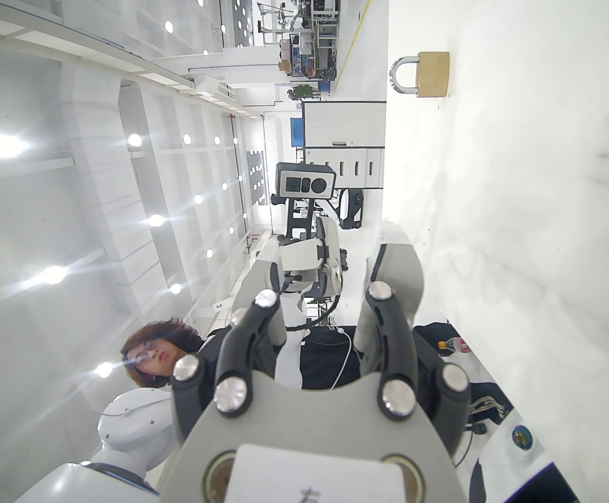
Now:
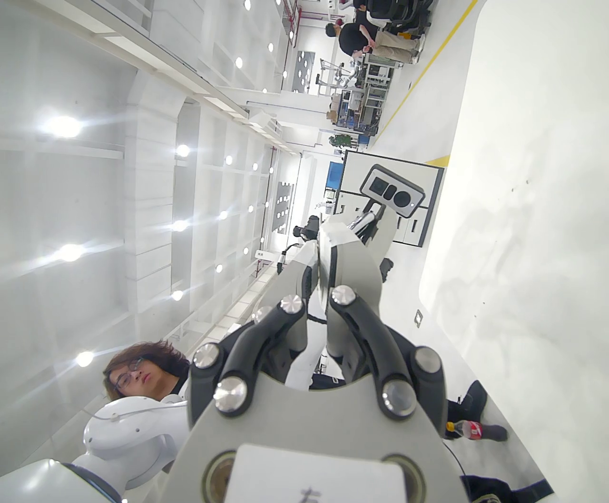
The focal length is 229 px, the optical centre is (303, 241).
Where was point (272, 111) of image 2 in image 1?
[219, 74]
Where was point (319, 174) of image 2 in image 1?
[286, 134]
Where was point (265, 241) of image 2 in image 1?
[248, 216]
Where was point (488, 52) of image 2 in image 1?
out of view
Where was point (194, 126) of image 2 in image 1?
[139, 111]
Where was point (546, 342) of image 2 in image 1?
[483, 258]
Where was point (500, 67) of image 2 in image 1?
out of view
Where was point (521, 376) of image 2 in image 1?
[467, 293]
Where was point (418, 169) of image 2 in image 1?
[381, 107]
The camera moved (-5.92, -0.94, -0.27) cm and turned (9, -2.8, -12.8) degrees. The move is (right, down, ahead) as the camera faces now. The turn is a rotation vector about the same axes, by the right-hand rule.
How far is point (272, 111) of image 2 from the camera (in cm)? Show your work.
In image 1: (219, 74)
Lens distortion: too large to triangulate
Depth ≈ 462.0 cm
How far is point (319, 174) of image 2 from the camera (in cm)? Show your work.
In image 1: (286, 134)
Lens distortion: small
With the camera's turn undone = (286, 134) rotated by (-9, 2.8, 12.8) degrees = (317, 175)
Parallax in x = 317 − 319 = -2 px, too small to triangulate
Depth ≈ 574.0 cm
